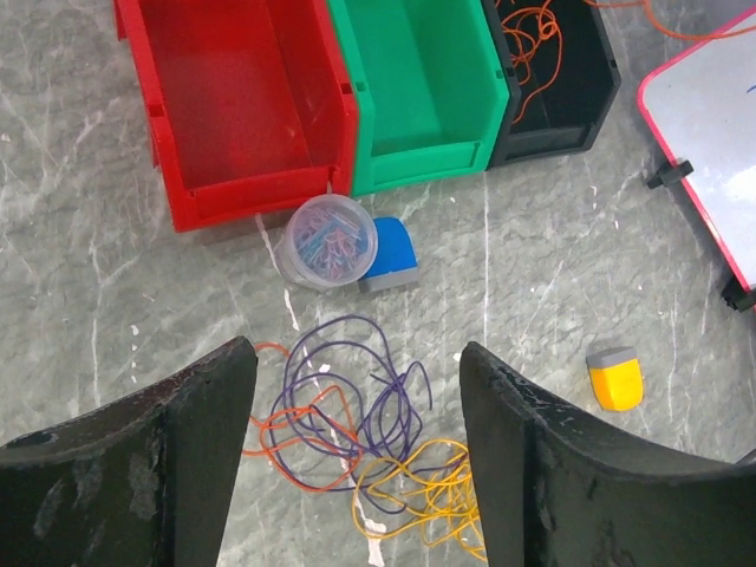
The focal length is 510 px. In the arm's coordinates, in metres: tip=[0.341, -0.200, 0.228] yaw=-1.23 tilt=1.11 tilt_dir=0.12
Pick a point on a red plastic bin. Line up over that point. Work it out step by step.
Red plastic bin: at (247, 93)
Where the gripper would land: (238, 363)
Error right in the picture: about -0.006 m
Error up in the picture: about 0.194 m
Picture right, in the arm's axes = (cos(yaw), sin(yaw)) = (cos(-1.23), sin(-1.23)) = (0.334, -0.942)
Picture up, in the arm's axes = (-sin(yaw), cos(yaw)) = (0.942, 0.334)
Move = error right * picture right + error up * picture up = -0.006 * (0.334, -0.942) + 0.194 * (0.942, 0.334) = (0.181, 0.070) m
New position = tip + move = (0.341, -0.200) + (0.181, 0.070) = (0.522, -0.130) m
Length of the move = sqrt(0.181^2 + 0.070^2) = 0.194 m
Lined up before the move (within 0.02 m)? 0.194 >= 0.02, so no
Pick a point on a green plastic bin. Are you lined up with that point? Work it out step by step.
Green plastic bin: at (417, 46)
Where the gripper would land: (238, 363)
Error right in the picture: about 0.130 m
Error up in the picture: about 0.269 m
Picture right, in the arm's axes = (cos(yaw), sin(yaw)) = (cos(-1.23), sin(-1.23)) = (0.334, -0.942)
Picture up, in the arm's axes = (-sin(yaw), cos(yaw)) = (0.942, 0.334)
Move = error right * picture right + error up * picture up = 0.130 * (0.334, -0.942) + 0.269 * (0.942, 0.334) = (0.297, -0.033) m
New position = tip + move = (0.341, -0.200) + (0.297, -0.033) = (0.638, -0.233) m
Length of the move = sqrt(0.297^2 + (-0.033)^2) = 0.299 m
Lined up (within 0.02 m)? 0.299 >= 0.02, so no
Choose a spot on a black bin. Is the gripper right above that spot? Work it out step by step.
Black bin: at (556, 130)
Where the gripper would land: (238, 363)
Error right in the picture: about 0.242 m
Error up in the picture: about 0.197 m
Picture right, in the arm's axes = (cos(yaw), sin(yaw)) = (cos(-1.23), sin(-1.23)) = (0.334, -0.942)
Picture up, in the arm's axes = (-sin(yaw), cos(yaw)) = (0.942, 0.334)
Move = error right * picture right + error up * picture up = 0.242 * (0.334, -0.942) + 0.197 * (0.942, 0.334) = (0.266, -0.162) m
New position = tip + move = (0.341, -0.200) + (0.266, -0.162) = (0.607, -0.362) m
Length of the move = sqrt(0.266^2 + (-0.162)^2) = 0.311 m
Lined up (within 0.02 m)? 0.311 >= 0.02, so no
